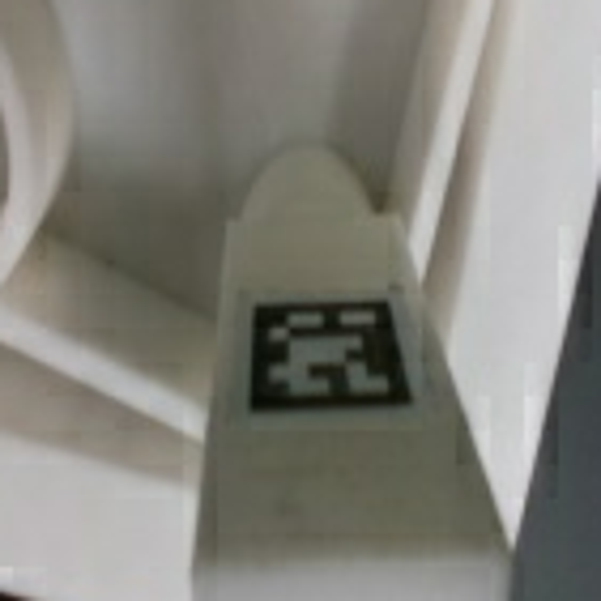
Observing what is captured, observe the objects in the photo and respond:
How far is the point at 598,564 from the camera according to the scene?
17.6cm

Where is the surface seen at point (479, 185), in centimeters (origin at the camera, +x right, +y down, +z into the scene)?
(3.3, -1.2, 12.4)

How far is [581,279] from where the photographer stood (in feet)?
0.525

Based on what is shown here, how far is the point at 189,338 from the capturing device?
0.153 metres

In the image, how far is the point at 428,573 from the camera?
0.061m

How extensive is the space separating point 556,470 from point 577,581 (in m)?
0.020

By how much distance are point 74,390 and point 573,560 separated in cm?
12.7

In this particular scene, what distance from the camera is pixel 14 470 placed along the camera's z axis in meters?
0.140

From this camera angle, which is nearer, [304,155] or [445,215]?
[445,215]

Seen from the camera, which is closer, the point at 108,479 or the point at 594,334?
the point at 108,479

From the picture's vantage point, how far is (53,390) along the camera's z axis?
0.480 ft

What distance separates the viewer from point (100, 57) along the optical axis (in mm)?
146

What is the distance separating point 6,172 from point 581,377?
137mm

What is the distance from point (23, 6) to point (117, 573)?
69mm

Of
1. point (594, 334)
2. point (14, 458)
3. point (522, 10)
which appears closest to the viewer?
point (522, 10)

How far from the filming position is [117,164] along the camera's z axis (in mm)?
151

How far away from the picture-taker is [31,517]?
0.143m

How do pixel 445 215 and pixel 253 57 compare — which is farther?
pixel 253 57

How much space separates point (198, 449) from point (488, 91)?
2.84 inches

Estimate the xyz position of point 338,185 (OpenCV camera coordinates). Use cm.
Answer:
(0.8, -1.4, 14.4)

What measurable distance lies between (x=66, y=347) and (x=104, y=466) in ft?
0.053

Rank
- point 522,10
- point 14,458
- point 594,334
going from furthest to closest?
point 594,334 > point 14,458 > point 522,10

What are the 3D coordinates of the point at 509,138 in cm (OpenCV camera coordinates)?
(3.7, -1.6, 12.2)
